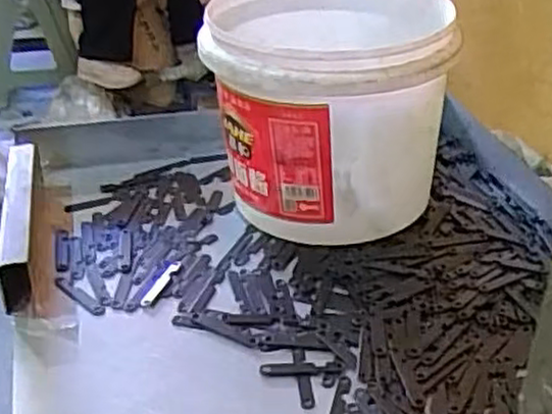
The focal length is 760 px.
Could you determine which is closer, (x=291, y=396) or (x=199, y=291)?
(x=291, y=396)

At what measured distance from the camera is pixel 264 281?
1.771 ft

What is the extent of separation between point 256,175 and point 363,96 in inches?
4.51

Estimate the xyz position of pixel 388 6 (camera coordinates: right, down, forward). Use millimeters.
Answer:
(94, -169, 632)

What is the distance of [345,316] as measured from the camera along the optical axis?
1.650 ft

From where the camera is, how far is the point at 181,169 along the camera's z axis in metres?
0.678

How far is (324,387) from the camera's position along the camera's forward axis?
17.76 inches

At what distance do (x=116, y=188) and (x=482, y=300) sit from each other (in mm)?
313

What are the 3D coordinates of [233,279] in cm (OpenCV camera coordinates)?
(-3.0, 5.2, 54.4)

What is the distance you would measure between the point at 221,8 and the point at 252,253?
195mm

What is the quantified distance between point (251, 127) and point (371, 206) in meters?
0.104

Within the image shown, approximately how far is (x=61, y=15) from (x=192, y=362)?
2.272 m

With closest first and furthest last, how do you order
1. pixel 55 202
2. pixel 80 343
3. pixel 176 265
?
pixel 80 343 → pixel 176 265 → pixel 55 202

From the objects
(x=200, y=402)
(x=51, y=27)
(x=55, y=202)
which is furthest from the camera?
(x=51, y=27)

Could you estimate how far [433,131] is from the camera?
53.1cm

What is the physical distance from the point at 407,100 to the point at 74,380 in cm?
27.0

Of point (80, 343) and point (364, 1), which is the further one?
point (364, 1)

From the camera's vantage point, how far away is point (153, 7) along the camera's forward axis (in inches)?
101.63

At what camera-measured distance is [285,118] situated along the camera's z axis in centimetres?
51.5

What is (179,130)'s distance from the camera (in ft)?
2.338

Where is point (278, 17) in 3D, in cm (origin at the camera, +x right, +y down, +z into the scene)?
(0.2, -15.9, 64.0)

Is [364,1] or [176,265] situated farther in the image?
[364,1]

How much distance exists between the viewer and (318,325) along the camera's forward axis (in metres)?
0.496
